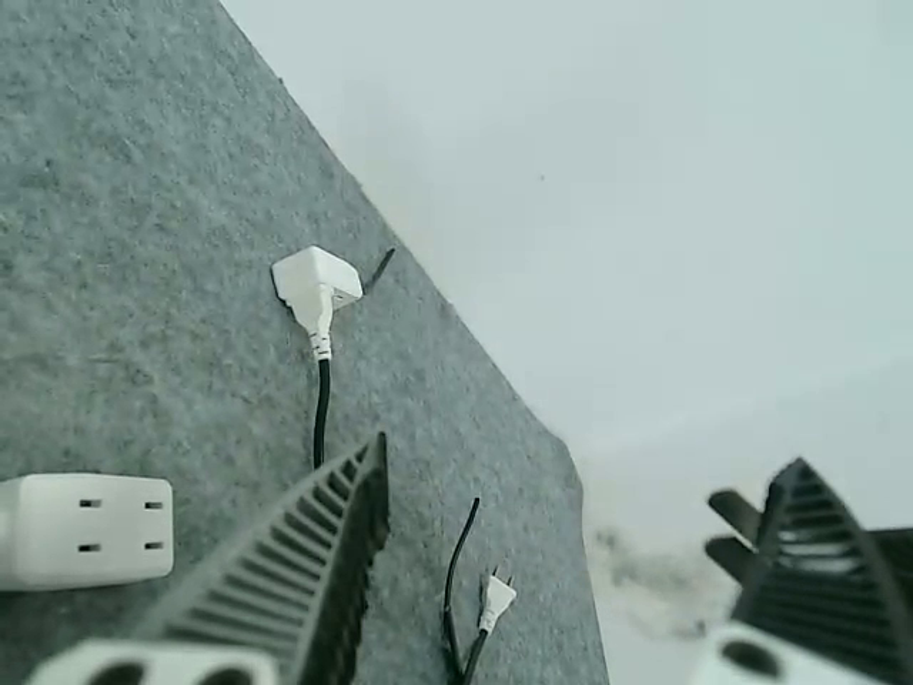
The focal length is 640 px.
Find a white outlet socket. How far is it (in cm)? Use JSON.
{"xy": [86, 530], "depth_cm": 17.5}
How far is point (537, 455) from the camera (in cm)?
68.9
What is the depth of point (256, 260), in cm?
32.9
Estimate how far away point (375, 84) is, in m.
0.432
